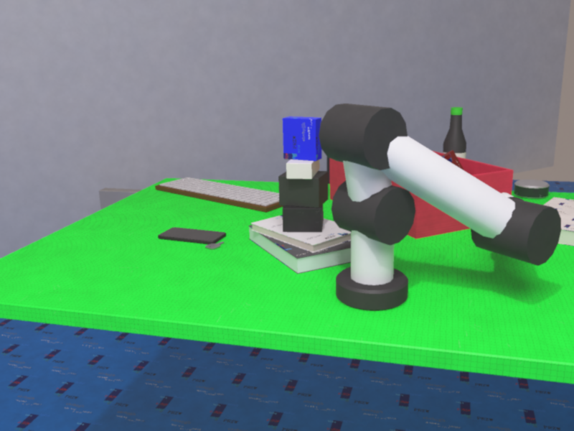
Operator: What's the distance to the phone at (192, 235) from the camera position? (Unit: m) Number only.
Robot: 1.27
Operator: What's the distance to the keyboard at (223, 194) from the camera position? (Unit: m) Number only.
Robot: 1.58
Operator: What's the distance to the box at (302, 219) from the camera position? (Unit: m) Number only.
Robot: 1.14
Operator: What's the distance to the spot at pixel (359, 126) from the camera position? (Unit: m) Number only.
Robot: 0.82
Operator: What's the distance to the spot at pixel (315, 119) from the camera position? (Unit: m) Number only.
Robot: 1.10
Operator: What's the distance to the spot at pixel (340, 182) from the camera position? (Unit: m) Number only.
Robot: 1.50
